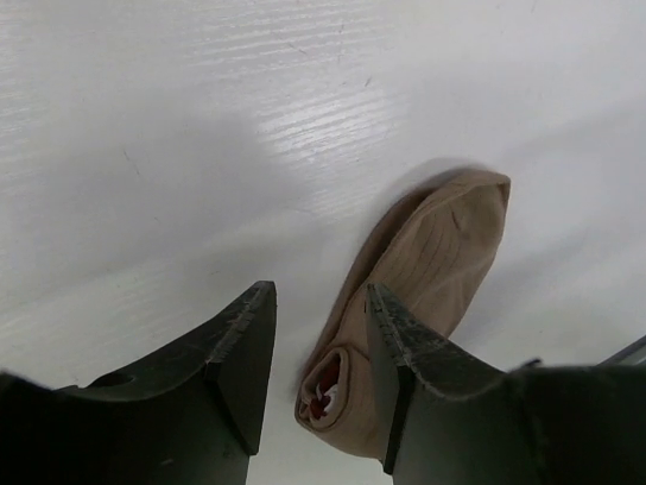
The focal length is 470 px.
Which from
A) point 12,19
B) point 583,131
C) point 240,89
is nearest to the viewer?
point 12,19

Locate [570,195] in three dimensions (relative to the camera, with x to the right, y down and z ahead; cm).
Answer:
(14.4, -2.7, 26.4)

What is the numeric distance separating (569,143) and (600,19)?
0.060 m

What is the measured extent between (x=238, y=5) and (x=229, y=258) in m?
0.089

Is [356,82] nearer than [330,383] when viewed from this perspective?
Yes

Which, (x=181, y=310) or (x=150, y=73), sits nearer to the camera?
(x=150, y=73)

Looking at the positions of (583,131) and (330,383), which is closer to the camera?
(330,383)

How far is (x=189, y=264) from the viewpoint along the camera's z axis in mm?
176

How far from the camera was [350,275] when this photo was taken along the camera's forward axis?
21.3 centimetres

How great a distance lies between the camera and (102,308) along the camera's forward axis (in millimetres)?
168

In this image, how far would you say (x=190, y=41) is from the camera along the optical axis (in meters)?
0.144

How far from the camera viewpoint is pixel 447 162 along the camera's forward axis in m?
0.211

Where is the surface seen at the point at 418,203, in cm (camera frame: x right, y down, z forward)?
(4.4, -1.8, 21.4)

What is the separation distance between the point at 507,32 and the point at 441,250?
0.099 m

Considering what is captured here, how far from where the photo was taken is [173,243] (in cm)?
17.0

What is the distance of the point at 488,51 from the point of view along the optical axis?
0.195 metres

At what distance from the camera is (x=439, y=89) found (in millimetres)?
192

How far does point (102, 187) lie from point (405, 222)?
0.121 meters

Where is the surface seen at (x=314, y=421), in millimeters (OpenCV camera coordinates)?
(-4, 85, 221)

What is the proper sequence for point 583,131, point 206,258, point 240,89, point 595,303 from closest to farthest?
point 240,89, point 206,258, point 583,131, point 595,303

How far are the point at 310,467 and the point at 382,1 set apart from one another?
0.773 ft

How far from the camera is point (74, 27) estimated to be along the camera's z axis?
0.130 meters

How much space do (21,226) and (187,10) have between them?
83 millimetres
